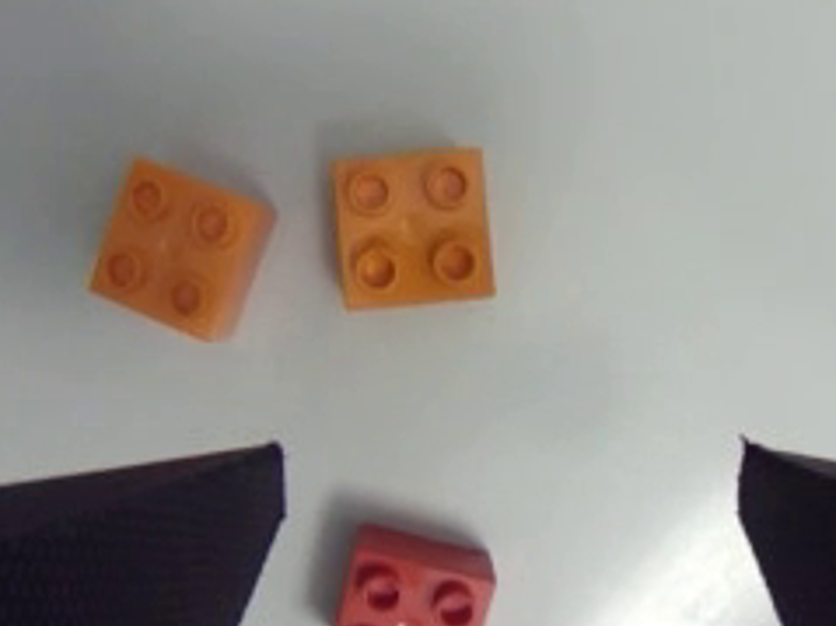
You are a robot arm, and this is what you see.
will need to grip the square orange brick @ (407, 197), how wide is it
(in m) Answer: 0.031 metres
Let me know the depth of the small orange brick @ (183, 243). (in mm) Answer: 156 millimetres
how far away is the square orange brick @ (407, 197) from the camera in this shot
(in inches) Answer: 6.4 inches
